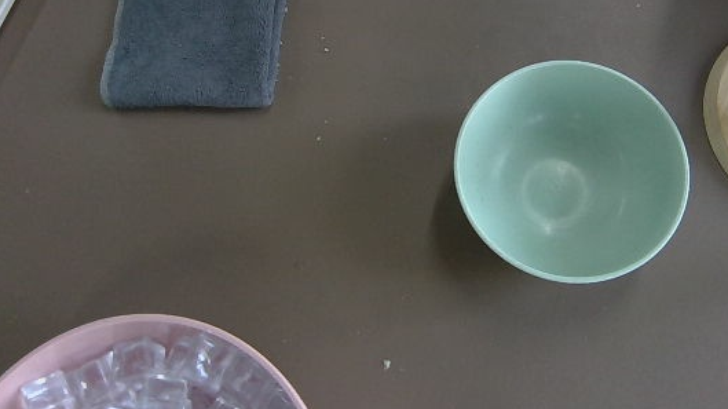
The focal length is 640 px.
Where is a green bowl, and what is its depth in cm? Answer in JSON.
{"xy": [573, 159], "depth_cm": 41.7}
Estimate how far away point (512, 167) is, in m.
0.418
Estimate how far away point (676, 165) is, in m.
0.369
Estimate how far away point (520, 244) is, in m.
0.388
